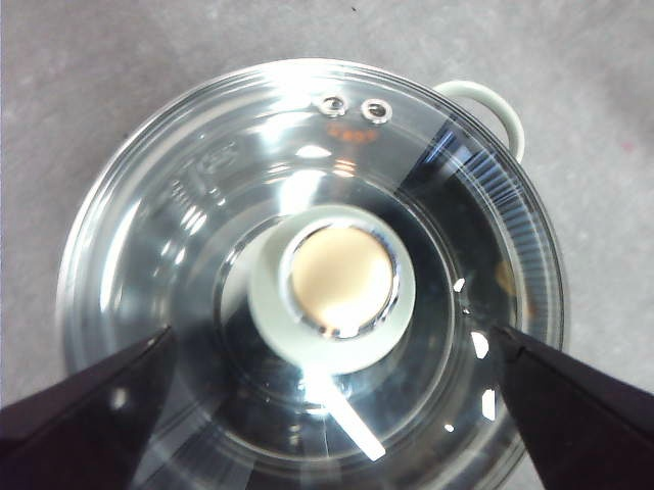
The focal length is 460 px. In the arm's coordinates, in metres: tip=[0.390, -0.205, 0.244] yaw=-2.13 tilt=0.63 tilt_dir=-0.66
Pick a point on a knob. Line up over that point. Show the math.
Knob: pixel (339, 285)
Going straight down, the gripper lands at: (324, 349)
Error right in the picture ≈ 0.005 m
Error up in the picture ≈ 0.023 m
Picture right, in the arm's axes = (cos(yaw), sin(yaw)) = (cos(-2.13), sin(-2.13)) = (-0.531, -0.848)
Picture up, in the arm's axes = (-sin(yaw), cos(yaw)) = (0.848, -0.531)
Move = error right * picture right + error up * picture up = 0.005 * (-0.531, -0.848) + 0.023 * (0.848, -0.531) = (0.017, -0.016) m
Goal = tip + move = (0.390, -0.205) + (0.017, -0.016) = (0.407, -0.221) m
Distance to move = sqrt(0.017^2 + (-0.016)^2) = 0.023 m
Lined up before the move (within 0.02 m)? 0.023 >= 0.02, so no
